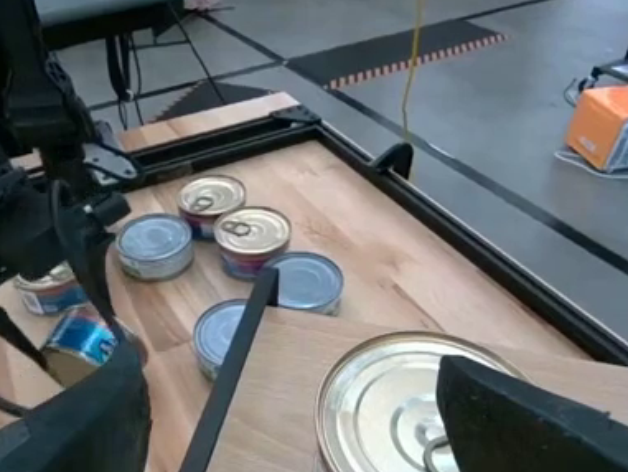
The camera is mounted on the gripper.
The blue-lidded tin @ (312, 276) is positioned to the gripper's right.
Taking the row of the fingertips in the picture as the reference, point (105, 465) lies below it.
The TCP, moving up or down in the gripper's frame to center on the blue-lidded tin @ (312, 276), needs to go 130 millimetres down.
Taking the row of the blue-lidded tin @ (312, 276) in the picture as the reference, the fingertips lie below it.
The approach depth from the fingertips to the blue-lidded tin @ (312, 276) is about 412 millimetres.
